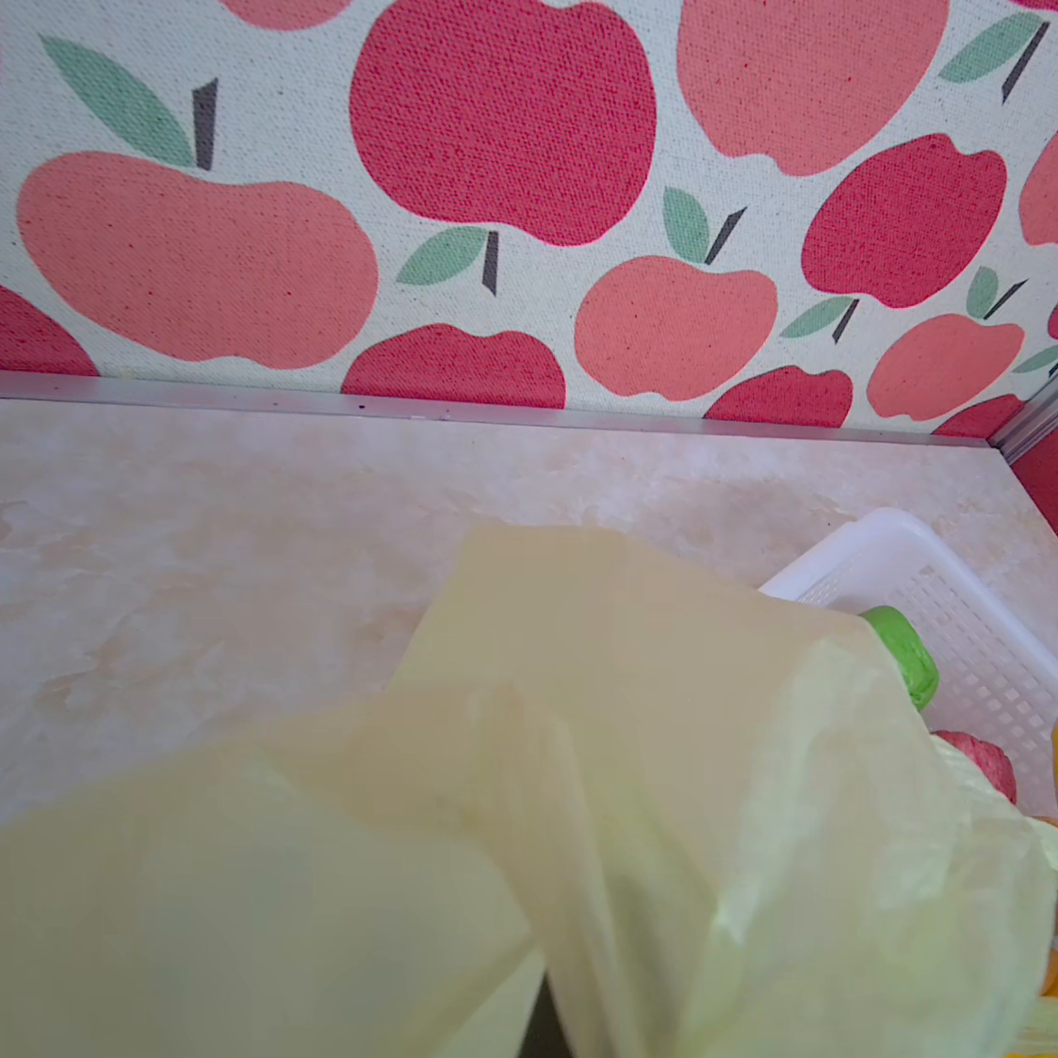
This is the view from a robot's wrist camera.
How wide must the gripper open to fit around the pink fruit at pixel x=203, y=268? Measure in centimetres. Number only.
11.7

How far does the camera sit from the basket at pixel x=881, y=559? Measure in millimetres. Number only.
445

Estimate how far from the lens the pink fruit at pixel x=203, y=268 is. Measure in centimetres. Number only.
39.2

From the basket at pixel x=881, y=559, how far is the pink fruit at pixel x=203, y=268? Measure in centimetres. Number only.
47.8

